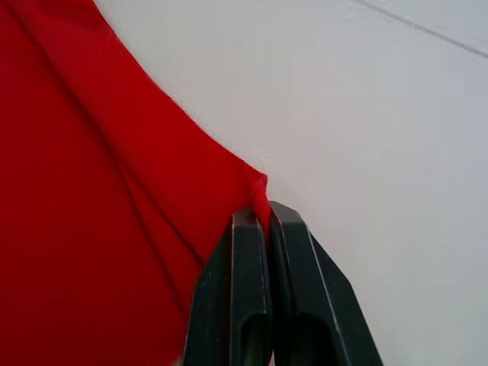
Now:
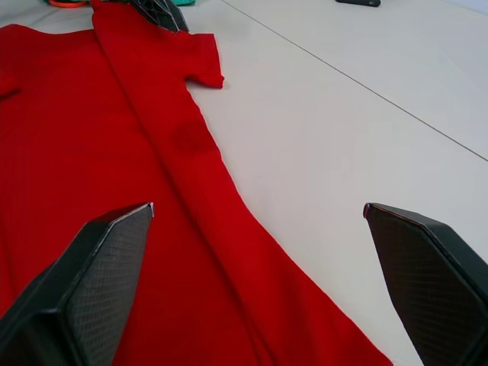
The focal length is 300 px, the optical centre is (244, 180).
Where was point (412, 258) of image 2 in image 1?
on the gripper
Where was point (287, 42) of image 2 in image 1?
out of view
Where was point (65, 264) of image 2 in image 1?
on the gripper
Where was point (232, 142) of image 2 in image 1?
[126, 42]
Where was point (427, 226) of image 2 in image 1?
on the gripper
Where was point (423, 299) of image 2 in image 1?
on the gripper
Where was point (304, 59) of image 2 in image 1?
out of view
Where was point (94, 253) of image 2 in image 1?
on the gripper
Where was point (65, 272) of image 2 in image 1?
on the gripper
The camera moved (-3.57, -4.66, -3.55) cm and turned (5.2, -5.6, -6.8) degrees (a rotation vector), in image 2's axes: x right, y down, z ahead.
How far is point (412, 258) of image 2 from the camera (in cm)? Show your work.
In image 1: it moves with the camera, so can't triangulate
Estimated depth ≈ 7.4 cm
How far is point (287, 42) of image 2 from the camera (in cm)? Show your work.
In image 1: out of view, so can't triangulate
Estimated depth ≈ 36.1 cm
